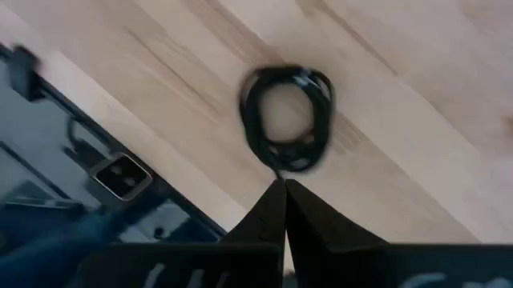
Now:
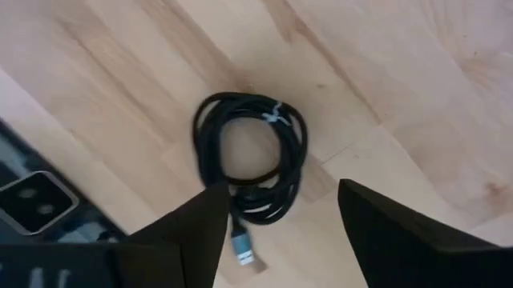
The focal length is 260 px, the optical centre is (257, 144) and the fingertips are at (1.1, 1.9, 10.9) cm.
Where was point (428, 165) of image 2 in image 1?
[445, 108]
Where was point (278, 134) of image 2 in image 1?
[309, 97]
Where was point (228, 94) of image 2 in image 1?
[265, 70]
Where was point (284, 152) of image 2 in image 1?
[316, 112]
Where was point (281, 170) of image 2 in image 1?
[314, 129]
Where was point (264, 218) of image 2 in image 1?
[302, 169]
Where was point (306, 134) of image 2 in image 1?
[333, 94]
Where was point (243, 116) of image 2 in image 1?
[278, 85]
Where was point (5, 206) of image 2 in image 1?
[101, 178]
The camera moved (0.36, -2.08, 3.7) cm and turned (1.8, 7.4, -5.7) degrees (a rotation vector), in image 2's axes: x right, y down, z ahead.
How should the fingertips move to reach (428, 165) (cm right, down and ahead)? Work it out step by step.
In image 1: (445, 108)
Lens distortion: small
Corrected for the turn = (445, 108) rotated by (-1.8, -7.4, 5.7) degrees = (400, 134)
Disparity in y = 134 - 165 = -31 px
Pixels from centre = 134 - 144 = -10 px
Depth = (focal length * move down - pixels from centre * move ahead) / disparity = (260 * (-2.08) - (-10) * 3.7) / (-31) = (-540.8 - (-37)) / (-31) = -503.8 / (-31) = 16.3 cm
Right of the camera: about 10.9 cm
Down from the camera: about 1.3 cm
Offset = (right, down, depth) - fingertips = (10.9, 1.3, 16.3) - (1.1, 1.9, 10.9) = (9.8, -0.6, 5.4) cm
Between the fingers? no
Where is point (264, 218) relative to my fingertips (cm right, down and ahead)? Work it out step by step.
In image 1: (302, 169)
Lens distortion: small
Corrected for the turn = (302, 169) rotated by (-1.8, -7.4, 5.7) degrees = (265, 180)
Disparity in y = 180 - 218 = -38 px
Pixels from centre = 180 - 144 = 36 px
Depth = (focal length * move down - pixels from centre * move ahead) / disparity = (260 * (-2.08) - 36 * 3.7) / (-38) = (-540.8 - 133.2) / (-38) = -674 / (-38) = 17.7 cm
Right of the camera = (x - centre x) * depth / focal length = (264 - 257) * 17.7 / 260 = 0.5 cm
Down from the camera = (y - centre y) * depth / focal length = (218 - 144) * 17.7 / 260 = 5.0 cm
Offset = (right, down, depth) - fingertips = (0.5, 5.0, 17.7) - (1.1, 1.9, 10.9) = (-0.6, 3.1, 6.8) cm
Between the fingers? no
